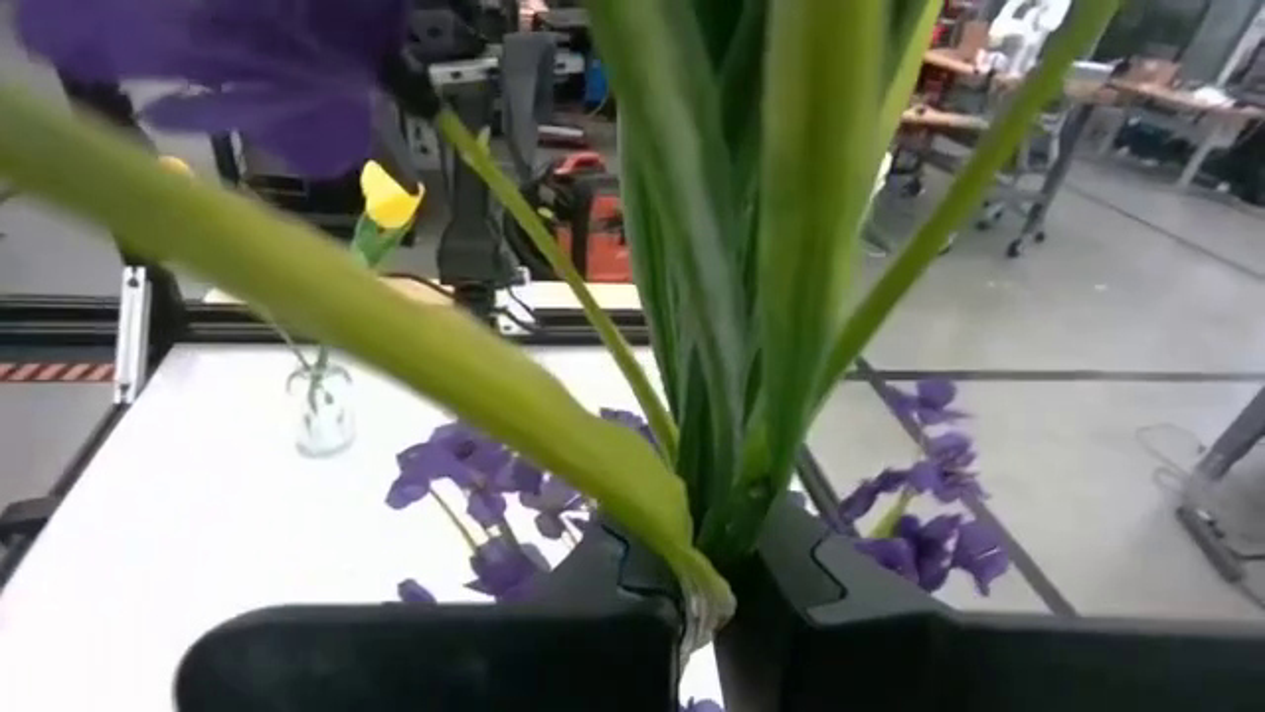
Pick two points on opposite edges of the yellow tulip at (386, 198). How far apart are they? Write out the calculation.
True size: about 4.4 cm
Edge pixels: (363, 187), (414, 212)
Apparent size = sqrt((414 - 363)^2 + (212 - 187)^2) = 57 px
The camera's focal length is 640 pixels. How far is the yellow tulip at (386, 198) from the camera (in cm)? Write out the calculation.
Depth = focal length * true size / apparent size = 640 * 4.4 / 57 = 49.4 cm
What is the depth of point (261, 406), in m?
0.706
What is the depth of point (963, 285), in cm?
342.7
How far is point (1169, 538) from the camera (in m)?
2.006
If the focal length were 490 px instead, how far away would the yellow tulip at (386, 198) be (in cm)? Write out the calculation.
Depth = focal length * true size / apparent size = 490 * 4.4 / 57 = 37.8 cm
